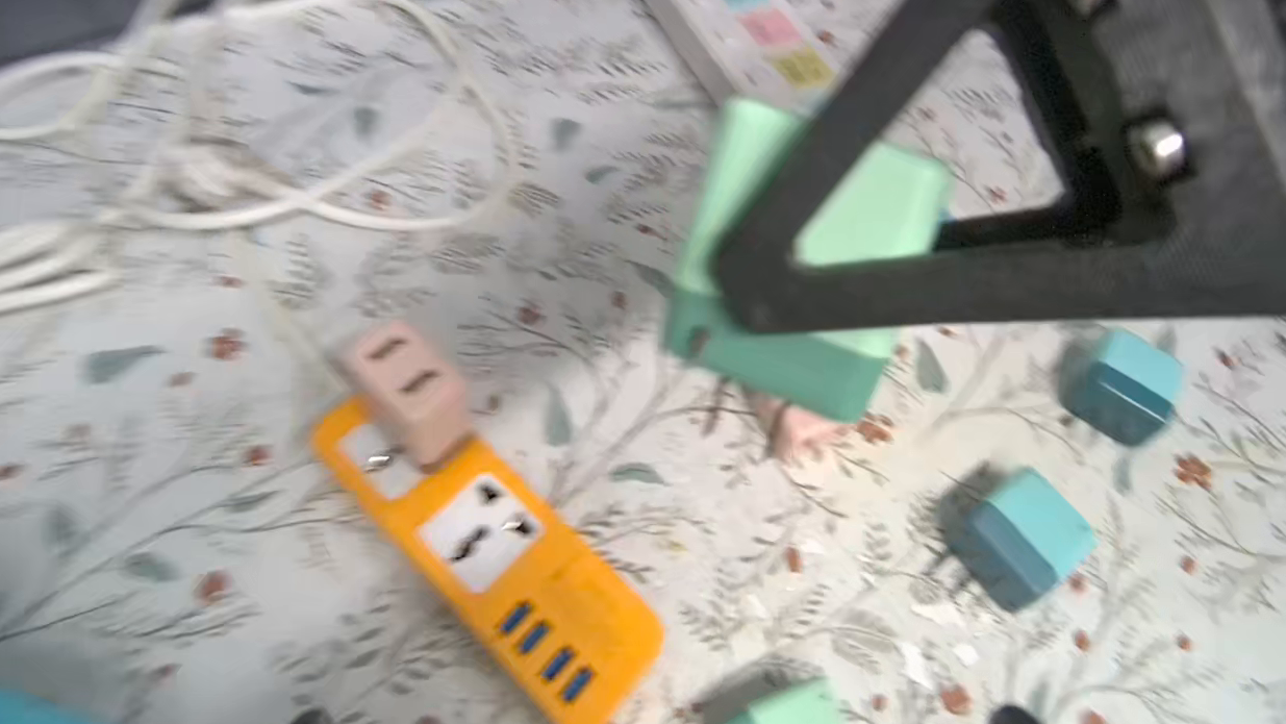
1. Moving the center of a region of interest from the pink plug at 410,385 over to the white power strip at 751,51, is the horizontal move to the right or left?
right
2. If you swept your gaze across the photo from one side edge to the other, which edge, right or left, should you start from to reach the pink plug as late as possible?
right
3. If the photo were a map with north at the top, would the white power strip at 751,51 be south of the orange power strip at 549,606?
no
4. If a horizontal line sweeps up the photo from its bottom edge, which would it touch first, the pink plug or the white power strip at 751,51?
the pink plug
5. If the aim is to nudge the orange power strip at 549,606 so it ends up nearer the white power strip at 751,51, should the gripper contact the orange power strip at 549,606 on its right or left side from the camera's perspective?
left
